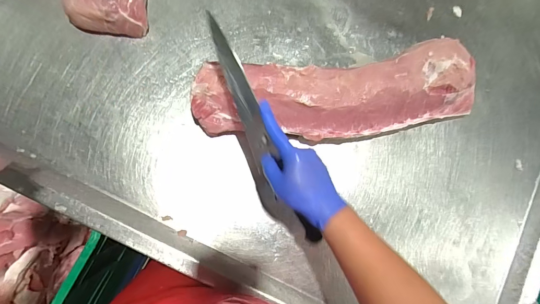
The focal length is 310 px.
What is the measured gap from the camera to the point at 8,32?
52.4 cm

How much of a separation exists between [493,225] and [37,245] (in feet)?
2.960

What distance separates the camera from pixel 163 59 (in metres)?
0.550

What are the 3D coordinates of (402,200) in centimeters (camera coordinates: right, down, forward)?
(24.0, 8.8, 56.5)

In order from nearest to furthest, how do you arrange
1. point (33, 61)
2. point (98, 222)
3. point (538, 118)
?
point (98, 222) < point (33, 61) < point (538, 118)

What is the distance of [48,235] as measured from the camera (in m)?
0.676

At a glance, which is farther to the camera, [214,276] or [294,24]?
[294,24]

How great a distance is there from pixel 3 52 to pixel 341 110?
0.571m

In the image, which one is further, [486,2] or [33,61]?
[486,2]

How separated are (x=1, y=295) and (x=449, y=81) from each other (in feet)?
3.118

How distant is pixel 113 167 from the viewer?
1.670 ft

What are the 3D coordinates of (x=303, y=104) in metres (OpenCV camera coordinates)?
(0.054, -0.077, 0.500)

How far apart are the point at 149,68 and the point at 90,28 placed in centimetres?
11.4

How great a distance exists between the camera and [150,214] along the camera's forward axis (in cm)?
50.5

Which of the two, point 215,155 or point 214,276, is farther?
point 215,155

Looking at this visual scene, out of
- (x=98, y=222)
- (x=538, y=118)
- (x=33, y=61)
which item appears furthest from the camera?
(x=538, y=118)

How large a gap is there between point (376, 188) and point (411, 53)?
9.71 inches

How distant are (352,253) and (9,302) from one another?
722mm

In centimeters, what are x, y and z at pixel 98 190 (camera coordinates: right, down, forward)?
(-27.3, 6.1, 49.8)

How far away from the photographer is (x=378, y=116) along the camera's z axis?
53.8cm

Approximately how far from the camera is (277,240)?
0.524m

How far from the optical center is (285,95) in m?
0.497

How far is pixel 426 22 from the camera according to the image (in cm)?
61.2
